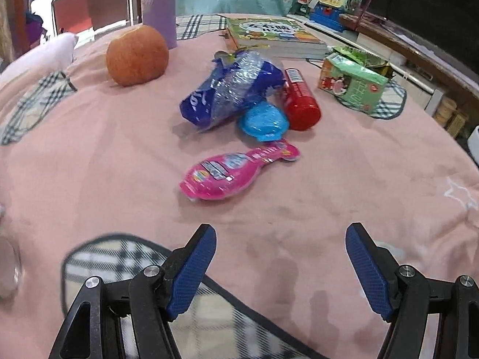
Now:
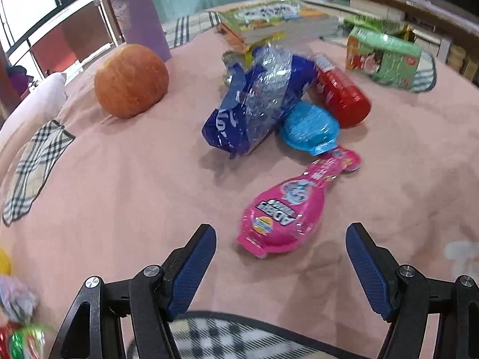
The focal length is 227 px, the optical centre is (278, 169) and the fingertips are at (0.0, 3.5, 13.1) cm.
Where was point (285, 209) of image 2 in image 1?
[221, 169]
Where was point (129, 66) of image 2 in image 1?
[139, 43]
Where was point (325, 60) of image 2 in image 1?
[296, 74]
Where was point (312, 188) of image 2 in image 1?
[248, 161]
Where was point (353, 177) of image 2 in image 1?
[288, 166]
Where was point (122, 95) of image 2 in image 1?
[127, 65]
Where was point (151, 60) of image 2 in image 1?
[157, 42]
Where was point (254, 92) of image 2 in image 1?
[225, 82]
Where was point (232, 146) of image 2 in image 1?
[197, 119]
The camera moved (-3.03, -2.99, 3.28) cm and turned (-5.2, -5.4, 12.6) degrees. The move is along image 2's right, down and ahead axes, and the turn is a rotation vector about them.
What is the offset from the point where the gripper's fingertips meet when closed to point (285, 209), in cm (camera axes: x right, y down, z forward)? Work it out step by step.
Match in image 1: (221, 169)
Lens distortion: small
With the camera's turn undone = (221, 169) rotated by (5.2, 5.4, -12.6) degrees = (242, 159)
Shift in y = 159 - 209 = -50 px
Pixels from centre = 159 - 169 = -10 px
Depth = (focal length * move down - pixels from centre * move ahead) / shift = (227 * (-2.99) - (-10) * 3.28) / (-50) = (-678.73 - (-32.8)) / (-50) = -645.93 / (-50) = 12.9 cm
Right of the camera = (x - centre x) * depth / focal length = (285 - 278) * 12.9 / 227 = 0.4 cm
Down from the camera = (y - centre y) * depth / focal length = (209 - 169) * 12.9 / 227 = 2.3 cm
Offset = (right, down, depth) - fingertips = (0.4, 2.3, 12.9) - (0.0, 3.5, 13.1) = (0.4, -1.2, -0.2) cm
Would the fingertips close on that exact spot? maybe
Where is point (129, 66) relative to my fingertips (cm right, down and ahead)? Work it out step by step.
Match in image 1: (139, 43)
Lens distortion: too large to triangulate
Depth: about 18.5 cm
Right of the camera: about -16.0 cm
Down from the camera: about -11.0 cm
Offset = (right, down, depth) - fingertips = (-16.0, -11.0, 18.5) - (0.0, 3.5, 13.1) = (-16.0, -14.5, 5.4) cm
Would the fingertips close on that exact spot? no
